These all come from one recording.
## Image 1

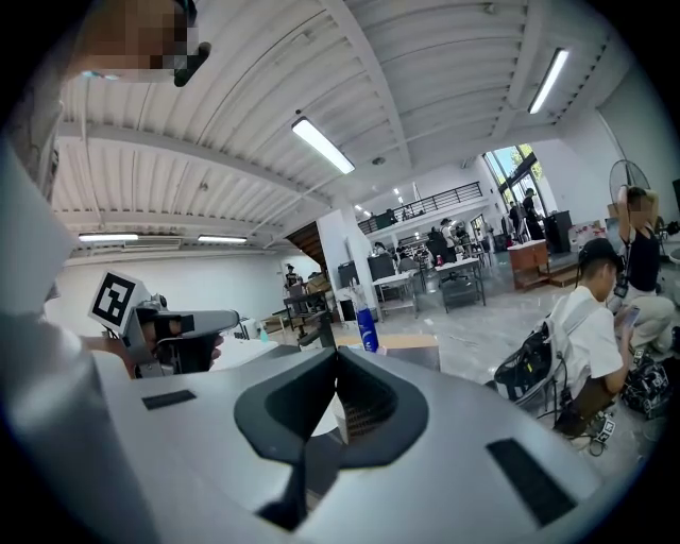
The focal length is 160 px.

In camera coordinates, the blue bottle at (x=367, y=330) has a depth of 0.5 meters.
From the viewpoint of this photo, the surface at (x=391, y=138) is 2.0 meters away.
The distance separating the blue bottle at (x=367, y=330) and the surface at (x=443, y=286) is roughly 3.0 meters.
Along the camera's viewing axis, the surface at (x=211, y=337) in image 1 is 0.2 meters out.
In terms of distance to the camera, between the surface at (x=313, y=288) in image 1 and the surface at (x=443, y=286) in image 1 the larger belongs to the surface at (x=313, y=288) in image 1.
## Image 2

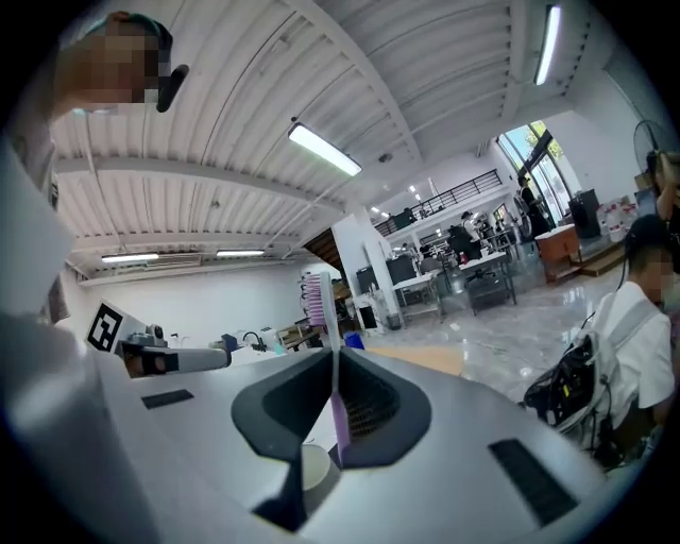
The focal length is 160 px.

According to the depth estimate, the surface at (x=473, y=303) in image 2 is 2.2 meters from the camera.
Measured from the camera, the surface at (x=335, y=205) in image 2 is 3.3 meters away.
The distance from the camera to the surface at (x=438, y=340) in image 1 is 1.7 meters.
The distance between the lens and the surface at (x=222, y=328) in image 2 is 3.5 meters.
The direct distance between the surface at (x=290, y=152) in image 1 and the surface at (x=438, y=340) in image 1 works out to 3.2 meters.
